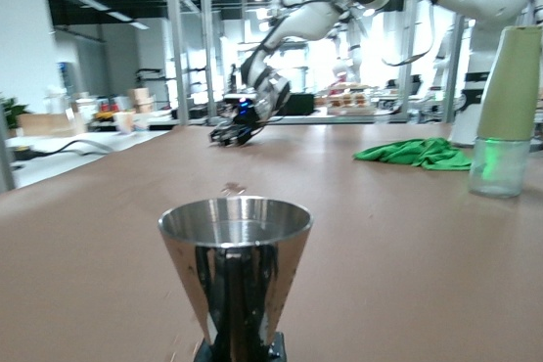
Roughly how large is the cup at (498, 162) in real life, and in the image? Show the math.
Actual span ≈ 8.2 cm
Edges: (493, 196), (503, 140)
Span in pixels = √((503 − 493)² + (196 − 140)²) = 57 px
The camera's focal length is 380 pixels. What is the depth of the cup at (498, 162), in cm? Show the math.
Depth = focal length × actual span ÷ span in pixels = 380 × 8.2 ÷ 57 = 54.7 cm
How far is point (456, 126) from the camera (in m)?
1.039
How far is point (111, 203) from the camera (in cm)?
57.3
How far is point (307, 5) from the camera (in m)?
1.023
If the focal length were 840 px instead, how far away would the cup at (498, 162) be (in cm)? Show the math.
Depth = focal length × actual span ÷ span in pixels = 840 × 8.2 ÷ 57 = 120.8 cm
